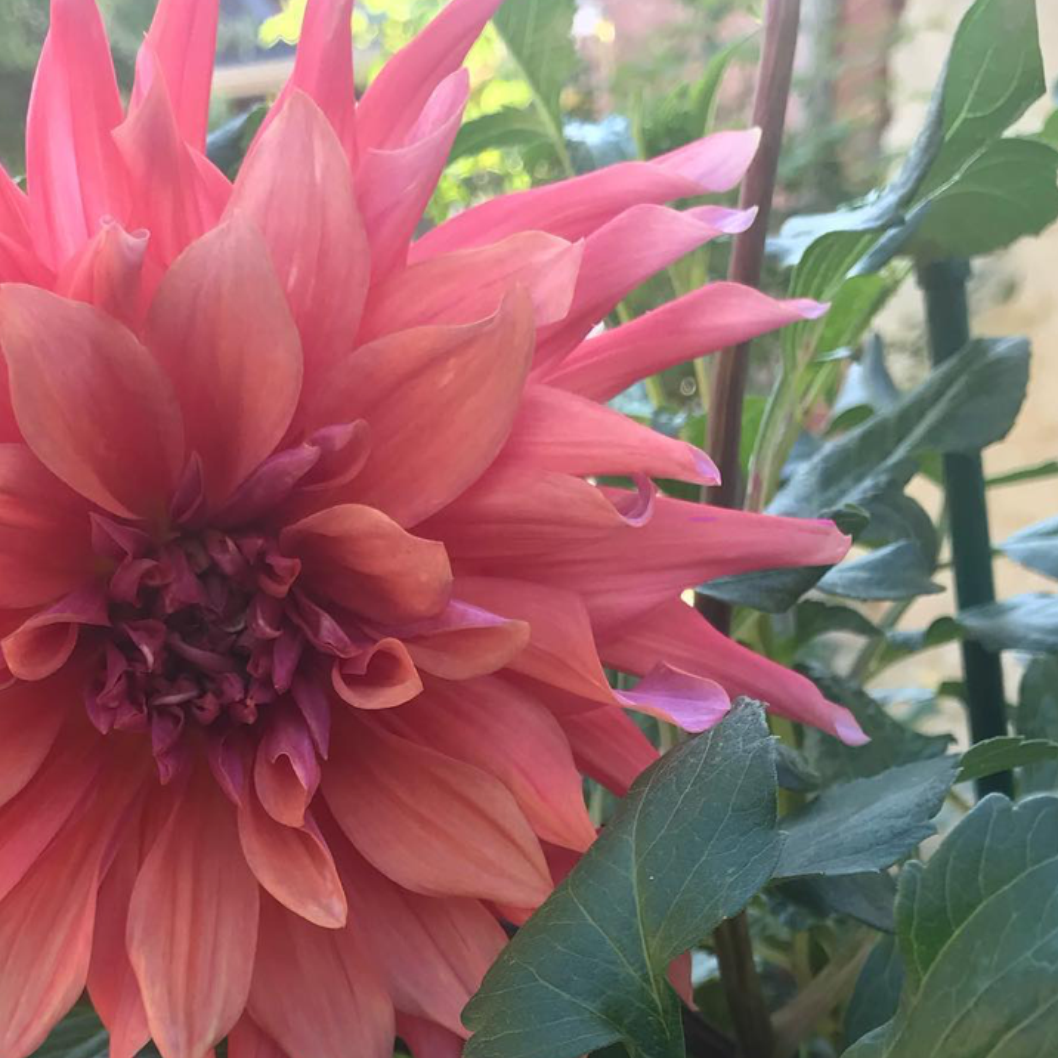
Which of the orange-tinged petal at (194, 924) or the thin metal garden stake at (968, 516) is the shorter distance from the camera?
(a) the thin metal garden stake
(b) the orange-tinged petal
(b) the orange-tinged petal
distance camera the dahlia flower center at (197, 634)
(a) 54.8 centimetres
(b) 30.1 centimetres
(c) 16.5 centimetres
(b) 30.1 centimetres
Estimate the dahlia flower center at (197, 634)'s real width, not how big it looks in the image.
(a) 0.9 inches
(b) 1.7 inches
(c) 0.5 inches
(b) 1.7 inches
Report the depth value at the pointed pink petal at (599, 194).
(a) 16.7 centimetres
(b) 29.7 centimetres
(b) 29.7 centimetres
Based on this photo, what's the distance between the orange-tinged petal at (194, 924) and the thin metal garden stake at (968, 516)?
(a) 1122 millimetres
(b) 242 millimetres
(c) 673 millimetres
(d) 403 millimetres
(b) 242 millimetres
